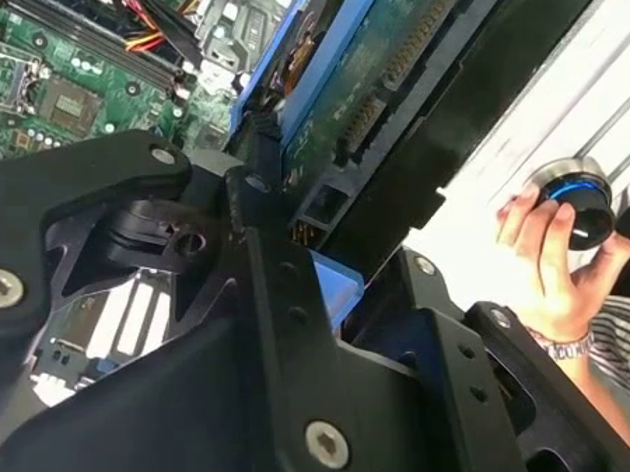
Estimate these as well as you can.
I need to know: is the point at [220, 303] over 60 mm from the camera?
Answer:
Yes.
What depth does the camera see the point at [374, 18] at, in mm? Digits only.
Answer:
117
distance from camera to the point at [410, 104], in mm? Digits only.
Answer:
106
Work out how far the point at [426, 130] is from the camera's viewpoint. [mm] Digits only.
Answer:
108
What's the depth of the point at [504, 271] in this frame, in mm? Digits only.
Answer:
494
